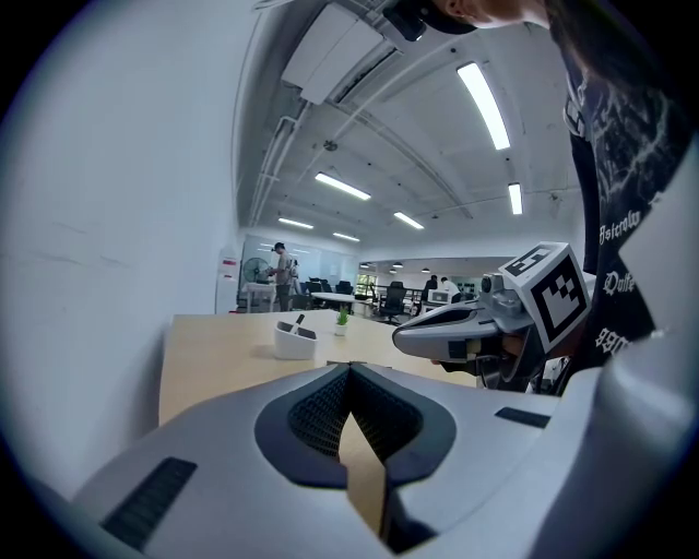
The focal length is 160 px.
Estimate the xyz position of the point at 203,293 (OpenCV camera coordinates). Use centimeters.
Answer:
(-141.9, 12.2, 129.7)

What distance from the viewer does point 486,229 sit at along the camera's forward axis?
4.480 metres

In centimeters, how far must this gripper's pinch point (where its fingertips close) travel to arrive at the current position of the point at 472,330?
10.0

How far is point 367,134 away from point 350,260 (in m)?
3.879

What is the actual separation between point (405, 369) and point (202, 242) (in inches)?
65.11

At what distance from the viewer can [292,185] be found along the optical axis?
4.252 meters

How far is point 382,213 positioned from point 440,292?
12.253 feet

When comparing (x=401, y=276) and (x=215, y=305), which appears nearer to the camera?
(x=215, y=305)

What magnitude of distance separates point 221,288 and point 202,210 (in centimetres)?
151.3

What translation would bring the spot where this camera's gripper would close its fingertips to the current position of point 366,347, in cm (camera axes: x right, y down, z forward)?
(5.5, 19.6, 47.3)

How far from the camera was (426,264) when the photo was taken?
5741 millimetres

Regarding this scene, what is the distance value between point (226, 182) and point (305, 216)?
13.368 ft

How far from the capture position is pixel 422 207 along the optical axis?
4.899 m

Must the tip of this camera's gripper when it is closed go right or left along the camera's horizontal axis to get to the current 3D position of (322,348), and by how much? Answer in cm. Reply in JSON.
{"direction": "left", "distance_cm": 9.8}

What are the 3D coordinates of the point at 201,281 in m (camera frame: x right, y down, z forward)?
(-1.332, 0.005, 1.193)

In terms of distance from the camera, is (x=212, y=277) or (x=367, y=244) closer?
(x=212, y=277)

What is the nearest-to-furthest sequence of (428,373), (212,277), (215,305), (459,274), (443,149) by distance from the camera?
(428,373)
(212,277)
(215,305)
(443,149)
(459,274)

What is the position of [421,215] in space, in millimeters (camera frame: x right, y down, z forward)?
(2513, -2286, 5295)

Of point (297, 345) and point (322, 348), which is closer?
point (297, 345)

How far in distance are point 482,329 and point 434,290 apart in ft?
11.438

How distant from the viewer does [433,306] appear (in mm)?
2933

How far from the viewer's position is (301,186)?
4293mm

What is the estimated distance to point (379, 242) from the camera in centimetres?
594.8

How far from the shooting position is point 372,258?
5897 mm

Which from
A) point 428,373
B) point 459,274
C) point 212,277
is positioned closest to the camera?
point 428,373

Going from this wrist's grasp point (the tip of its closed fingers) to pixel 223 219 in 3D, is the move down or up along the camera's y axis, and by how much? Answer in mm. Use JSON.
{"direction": "up", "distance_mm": 927}

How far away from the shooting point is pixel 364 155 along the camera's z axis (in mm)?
3010
